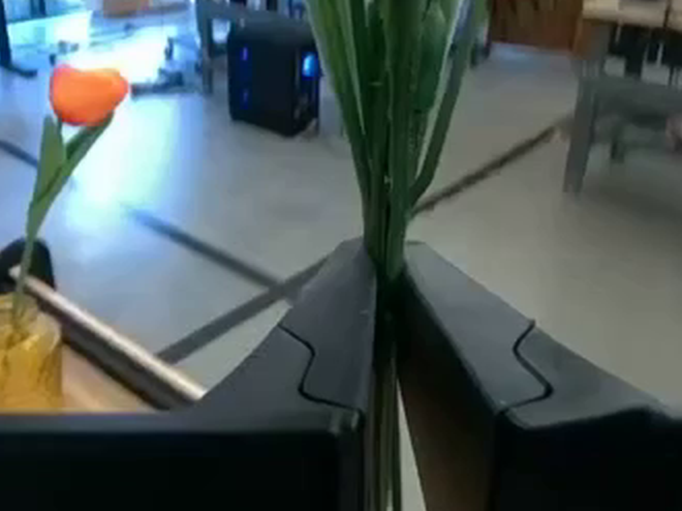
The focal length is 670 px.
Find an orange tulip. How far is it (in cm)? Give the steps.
Pixel: (89, 92)
Edge pixels: (51, 93), (121, 99)
Span in pixels = sqrt((121 - 51)^2 + (99 - 93)^2) = 70 px
Real span ≈ 3.8 cm
Distance from the camera = focal length * real span / span in pixels = 670 * 3.8 / 70 = 36.4 cm
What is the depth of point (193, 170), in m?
3.018
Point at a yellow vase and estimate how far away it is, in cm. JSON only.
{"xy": [7, 352], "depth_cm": 48.0}
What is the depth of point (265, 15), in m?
3.514
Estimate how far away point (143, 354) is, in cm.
58.1
